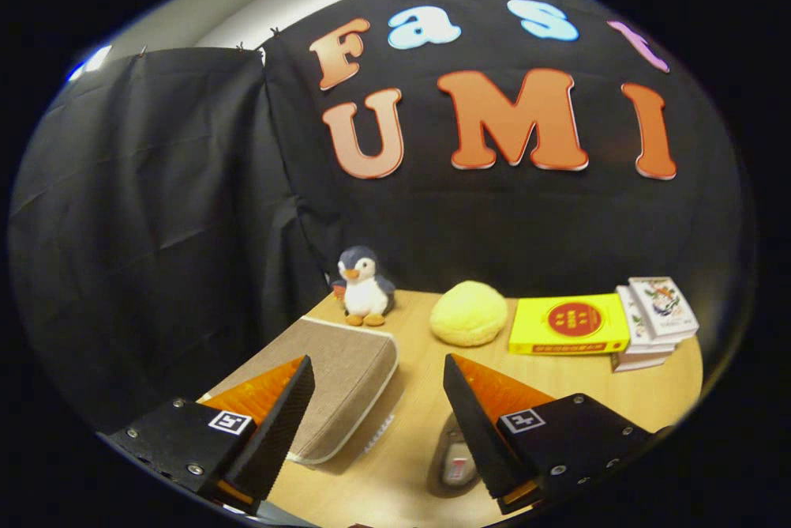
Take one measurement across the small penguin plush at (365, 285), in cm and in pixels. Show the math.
Real span: about 12.1 cm
Edge pixels: (345, 289), (389, 282)
Span in the image = sqrt((389 - 345)^2 + (289 - 282)^2) = 45 px
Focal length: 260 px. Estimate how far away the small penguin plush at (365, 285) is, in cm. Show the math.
Distance = focal length * real span / span in the image = 260 * 12.1 / 45 = 69.9 cm
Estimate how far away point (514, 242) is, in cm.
66.7
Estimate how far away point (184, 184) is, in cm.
70.5
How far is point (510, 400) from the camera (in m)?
0.086
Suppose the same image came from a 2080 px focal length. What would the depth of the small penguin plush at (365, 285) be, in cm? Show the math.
Distance = focal length * real span / span in the image = 2080 * 12.1 / 45 = 559.3 cm
